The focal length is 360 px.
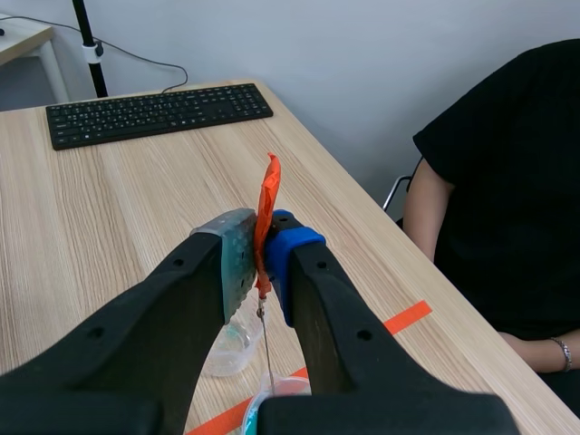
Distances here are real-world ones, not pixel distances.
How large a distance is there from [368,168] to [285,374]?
699mm

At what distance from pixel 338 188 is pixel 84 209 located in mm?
418

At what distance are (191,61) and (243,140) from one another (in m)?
0.323

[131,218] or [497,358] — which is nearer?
[497,358]

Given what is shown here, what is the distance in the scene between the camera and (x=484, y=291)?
0.648 meters

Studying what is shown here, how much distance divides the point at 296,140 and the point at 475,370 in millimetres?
507

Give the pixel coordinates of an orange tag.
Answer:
(269, 194)

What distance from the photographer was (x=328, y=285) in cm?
8.1

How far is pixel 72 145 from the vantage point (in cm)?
60.9

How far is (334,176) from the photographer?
2.222ft

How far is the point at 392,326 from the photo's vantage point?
1.579ft

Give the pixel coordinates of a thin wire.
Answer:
(267, 348)

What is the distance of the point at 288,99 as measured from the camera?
89.6cm

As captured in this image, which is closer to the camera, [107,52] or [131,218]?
[131,218]

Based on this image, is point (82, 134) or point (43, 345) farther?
point (82, 134)

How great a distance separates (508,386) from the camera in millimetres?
450

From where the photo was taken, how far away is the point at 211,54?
2.792 feet

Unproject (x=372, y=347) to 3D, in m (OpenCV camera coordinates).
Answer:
(0.014, 0.024, 0.063)

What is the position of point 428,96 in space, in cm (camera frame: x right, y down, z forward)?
(31.1, -27.9, 82.5)
